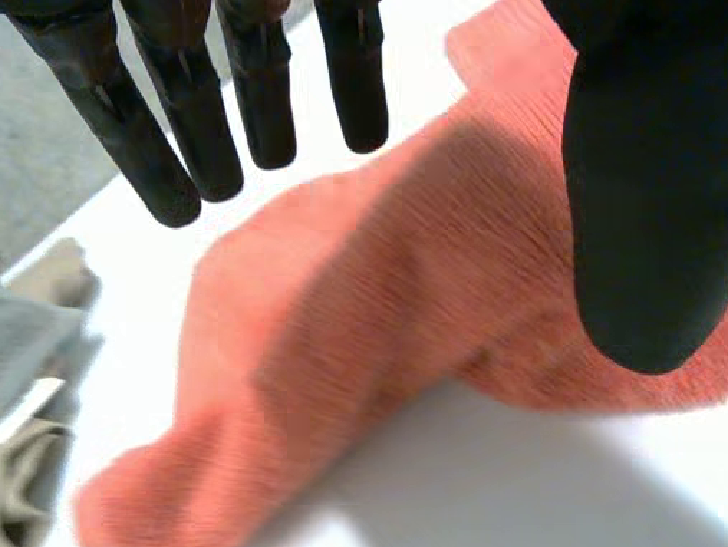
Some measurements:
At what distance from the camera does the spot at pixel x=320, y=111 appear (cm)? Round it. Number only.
47
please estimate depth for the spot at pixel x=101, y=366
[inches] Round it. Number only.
14
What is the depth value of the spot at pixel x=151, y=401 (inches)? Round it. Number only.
12
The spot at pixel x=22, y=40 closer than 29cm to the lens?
no
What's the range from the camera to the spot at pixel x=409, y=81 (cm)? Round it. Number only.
43
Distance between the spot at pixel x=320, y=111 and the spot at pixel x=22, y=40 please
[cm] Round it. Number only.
36
